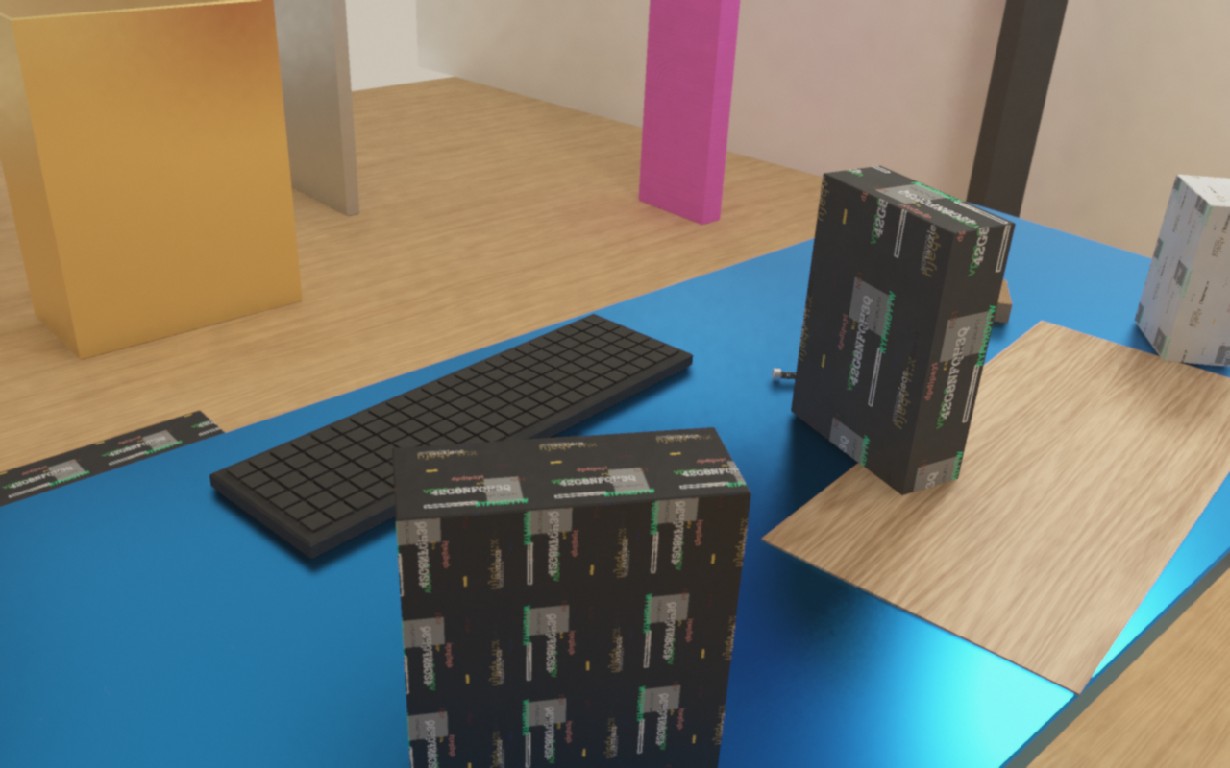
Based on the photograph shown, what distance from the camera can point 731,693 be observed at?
2.224 feet

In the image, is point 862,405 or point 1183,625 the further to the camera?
point 1183,625

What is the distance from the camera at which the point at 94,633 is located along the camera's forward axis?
0.70m

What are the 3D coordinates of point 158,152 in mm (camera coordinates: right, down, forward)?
(-1129, -574, 2734)

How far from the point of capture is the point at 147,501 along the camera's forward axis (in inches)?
32.65

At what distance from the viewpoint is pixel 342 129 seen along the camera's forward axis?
367.5cm

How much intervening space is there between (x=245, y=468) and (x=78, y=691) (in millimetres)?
226

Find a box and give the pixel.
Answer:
(897, 323)

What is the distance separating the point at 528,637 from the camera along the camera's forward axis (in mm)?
518

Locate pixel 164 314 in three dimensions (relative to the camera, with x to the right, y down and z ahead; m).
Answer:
(-1.182, -0.183, 2.906)

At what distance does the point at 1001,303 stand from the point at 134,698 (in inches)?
36.11

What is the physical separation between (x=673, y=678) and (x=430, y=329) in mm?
2576

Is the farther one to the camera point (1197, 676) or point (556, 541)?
point (1197, 676)

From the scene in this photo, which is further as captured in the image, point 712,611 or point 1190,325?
point 1190,325

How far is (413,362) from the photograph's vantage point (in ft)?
9.43

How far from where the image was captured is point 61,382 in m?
2.70

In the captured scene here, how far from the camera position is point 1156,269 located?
1159 millimetres

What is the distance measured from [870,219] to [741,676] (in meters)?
0.37
